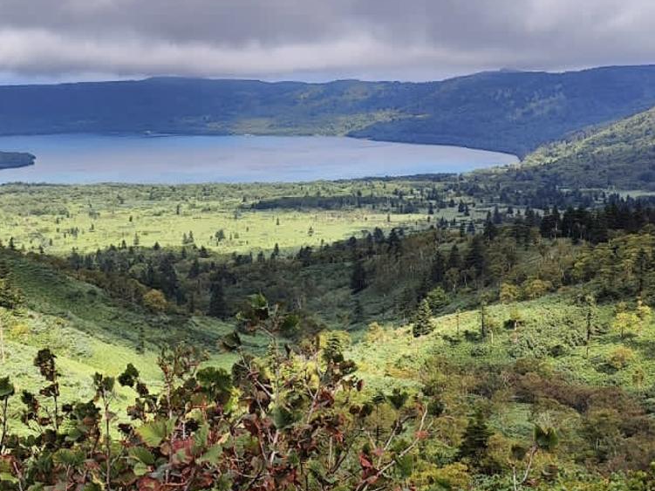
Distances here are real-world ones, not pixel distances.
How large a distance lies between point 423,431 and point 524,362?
179 feet

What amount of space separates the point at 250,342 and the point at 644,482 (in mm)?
62067

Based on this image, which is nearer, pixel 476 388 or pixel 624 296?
pixel 476 388

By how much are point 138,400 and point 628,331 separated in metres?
60.3

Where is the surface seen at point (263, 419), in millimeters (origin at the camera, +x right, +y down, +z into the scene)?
(-437, 1185, 4552)

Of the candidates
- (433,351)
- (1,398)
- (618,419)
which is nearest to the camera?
(1,398)

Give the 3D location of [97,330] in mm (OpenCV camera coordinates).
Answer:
(-25725, 9413, 73120)

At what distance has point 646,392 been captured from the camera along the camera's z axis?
1913 inches

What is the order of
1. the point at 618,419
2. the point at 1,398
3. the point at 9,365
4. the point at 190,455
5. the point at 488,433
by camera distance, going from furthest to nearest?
the point at 9,365
the point at 618,419
the point at 488,433
the point at 1,398
the point at 190,455

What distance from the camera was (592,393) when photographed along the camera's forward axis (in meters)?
47.6

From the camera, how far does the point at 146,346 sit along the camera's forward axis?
7382 centimetres

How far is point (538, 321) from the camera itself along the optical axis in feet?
216

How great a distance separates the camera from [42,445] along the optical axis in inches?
233

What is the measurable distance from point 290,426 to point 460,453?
2621 centimetres

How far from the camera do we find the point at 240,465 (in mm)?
4556

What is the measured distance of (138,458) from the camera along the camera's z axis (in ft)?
12.6

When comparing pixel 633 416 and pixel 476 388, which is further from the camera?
pixel 476 388

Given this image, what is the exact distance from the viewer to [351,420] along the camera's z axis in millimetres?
5396

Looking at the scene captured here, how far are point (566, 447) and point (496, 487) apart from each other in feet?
43.9

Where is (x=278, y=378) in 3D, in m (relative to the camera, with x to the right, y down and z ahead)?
(-0.38, 1.03, 5.17)

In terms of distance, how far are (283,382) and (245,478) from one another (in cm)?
129

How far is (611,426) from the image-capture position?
36805 mm
